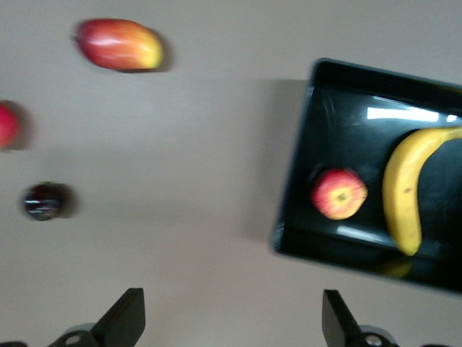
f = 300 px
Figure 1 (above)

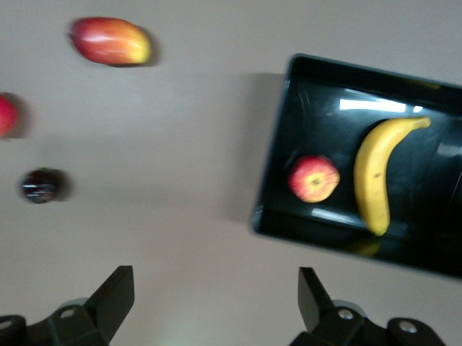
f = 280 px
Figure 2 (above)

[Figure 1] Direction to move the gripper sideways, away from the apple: left.
